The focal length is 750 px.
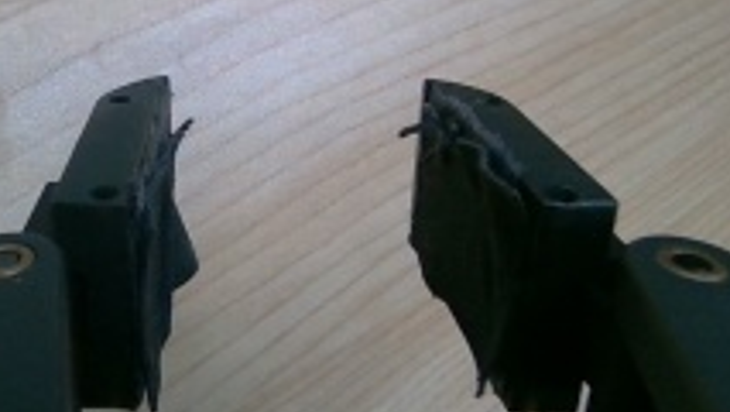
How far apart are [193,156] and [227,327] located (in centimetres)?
3.4

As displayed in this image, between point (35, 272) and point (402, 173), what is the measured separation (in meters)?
0.108

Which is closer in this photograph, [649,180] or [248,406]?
[248,406]

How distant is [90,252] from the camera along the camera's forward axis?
7.5 cm

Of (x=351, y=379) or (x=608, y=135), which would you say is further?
(x=608, y=135)

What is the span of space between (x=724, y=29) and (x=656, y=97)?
0.043 meters

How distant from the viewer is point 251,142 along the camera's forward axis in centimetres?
15.1

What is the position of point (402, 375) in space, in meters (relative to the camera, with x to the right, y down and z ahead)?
(0.007, 0.034, 0.159)

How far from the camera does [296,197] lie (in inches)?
6.07

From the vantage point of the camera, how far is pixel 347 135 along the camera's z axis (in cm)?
16.3

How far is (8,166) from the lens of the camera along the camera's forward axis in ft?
0.410

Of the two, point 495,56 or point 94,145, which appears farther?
point 495,56

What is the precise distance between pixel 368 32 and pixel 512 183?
9.7 cm

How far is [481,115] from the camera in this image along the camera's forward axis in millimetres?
96

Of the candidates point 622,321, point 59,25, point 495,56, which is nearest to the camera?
point 622,321

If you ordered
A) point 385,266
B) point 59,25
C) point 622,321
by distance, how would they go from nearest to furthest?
point 622,321 → point 59,25 → point 385,266

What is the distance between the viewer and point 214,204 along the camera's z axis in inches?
5.69

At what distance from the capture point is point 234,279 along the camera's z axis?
0.472 feet

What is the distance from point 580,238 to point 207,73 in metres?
0.092

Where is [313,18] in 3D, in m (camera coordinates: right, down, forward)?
(-0.012, -0.042, 0.165)

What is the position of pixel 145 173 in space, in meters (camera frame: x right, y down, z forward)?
(-0.025, -0.004, 0.083)

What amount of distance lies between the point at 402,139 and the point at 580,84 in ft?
0.196

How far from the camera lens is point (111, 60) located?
139 mm
